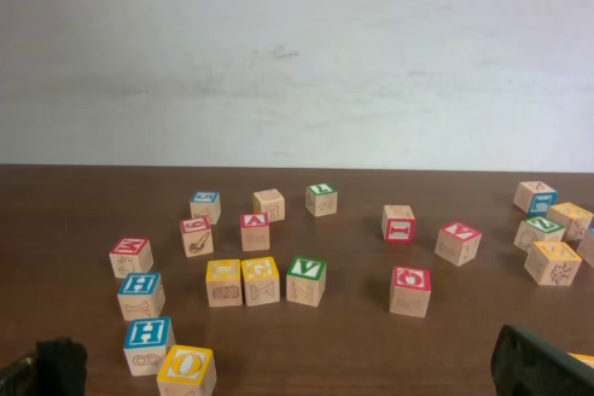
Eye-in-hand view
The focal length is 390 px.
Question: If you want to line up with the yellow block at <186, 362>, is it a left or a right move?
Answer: Hmm, left.

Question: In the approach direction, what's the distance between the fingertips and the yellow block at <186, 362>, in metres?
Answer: The yellow block at <186, 362> is 0.124 m ahead.

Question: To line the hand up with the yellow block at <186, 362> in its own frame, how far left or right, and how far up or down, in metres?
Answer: The gripper should go 0.060 m to the left and 0.132 m down.

